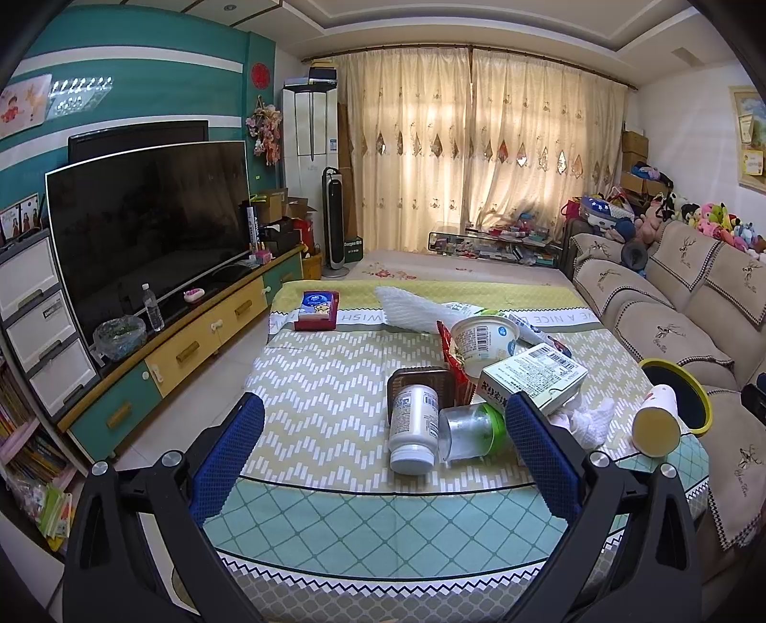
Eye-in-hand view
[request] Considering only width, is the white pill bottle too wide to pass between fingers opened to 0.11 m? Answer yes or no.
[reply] no
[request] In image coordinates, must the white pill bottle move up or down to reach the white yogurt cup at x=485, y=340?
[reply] up
